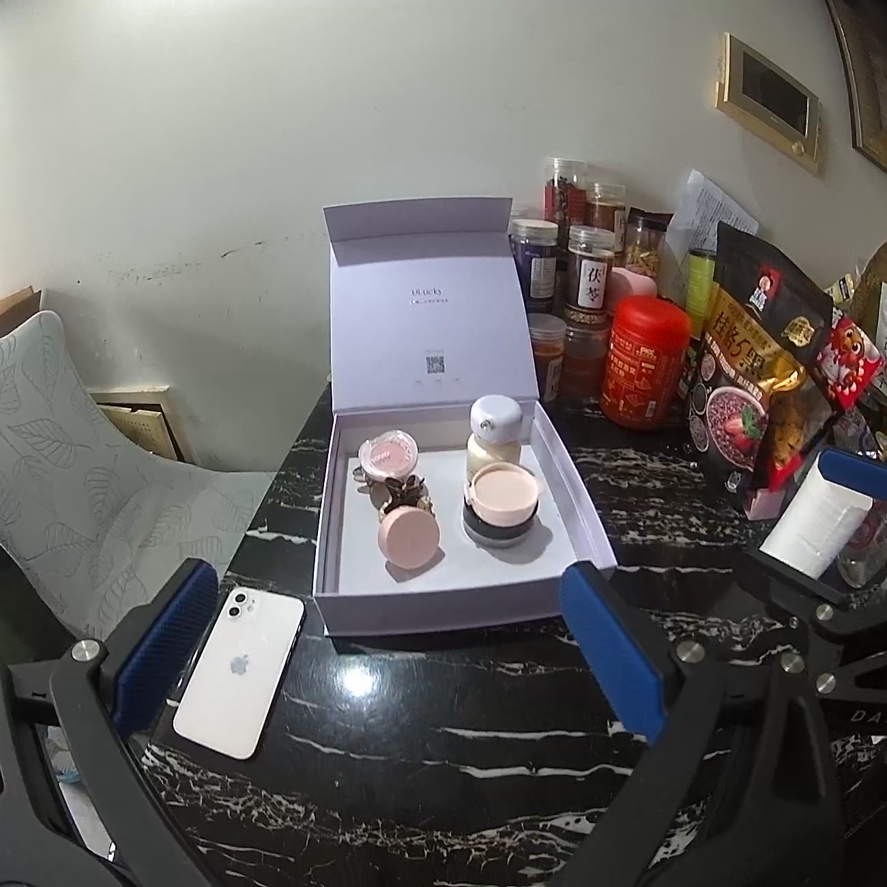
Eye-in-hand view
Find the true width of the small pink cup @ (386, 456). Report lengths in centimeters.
5.6 cm.
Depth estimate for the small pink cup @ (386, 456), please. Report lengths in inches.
15.6 in.
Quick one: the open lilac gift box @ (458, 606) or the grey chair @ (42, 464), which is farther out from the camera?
The grey chair.
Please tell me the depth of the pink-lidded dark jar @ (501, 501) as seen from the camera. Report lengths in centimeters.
33.7 cm.
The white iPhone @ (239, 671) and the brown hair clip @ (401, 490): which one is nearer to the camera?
The white iPhone.
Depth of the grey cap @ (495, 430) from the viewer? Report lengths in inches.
14.7 in.
